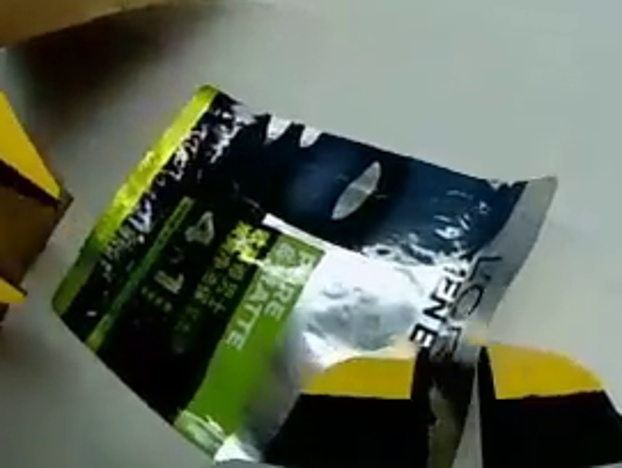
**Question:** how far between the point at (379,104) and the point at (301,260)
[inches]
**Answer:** 2.8 inches

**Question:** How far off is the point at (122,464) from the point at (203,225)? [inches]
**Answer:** 3.7 inches

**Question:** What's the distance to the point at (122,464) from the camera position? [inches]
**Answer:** 5.8 inches

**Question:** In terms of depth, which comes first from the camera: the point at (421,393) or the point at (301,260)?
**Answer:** the point at (421,393)

